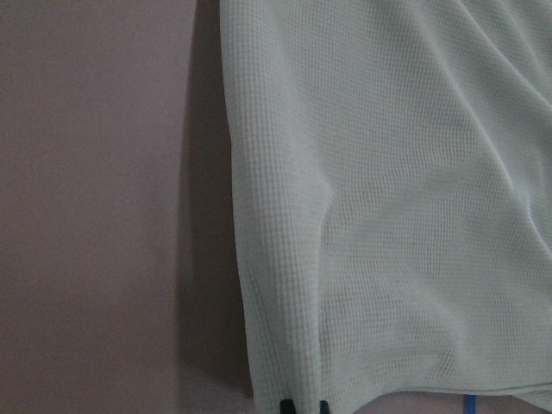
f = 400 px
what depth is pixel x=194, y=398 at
15.8 cm
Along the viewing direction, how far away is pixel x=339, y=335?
17.6 cm
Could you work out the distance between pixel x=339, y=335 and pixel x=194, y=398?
6.6 cm
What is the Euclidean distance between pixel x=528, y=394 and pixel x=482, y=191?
12.9 cm
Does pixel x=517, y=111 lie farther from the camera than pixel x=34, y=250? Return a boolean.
true
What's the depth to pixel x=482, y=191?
23.2 cm
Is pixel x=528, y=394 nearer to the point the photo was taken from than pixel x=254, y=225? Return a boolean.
false
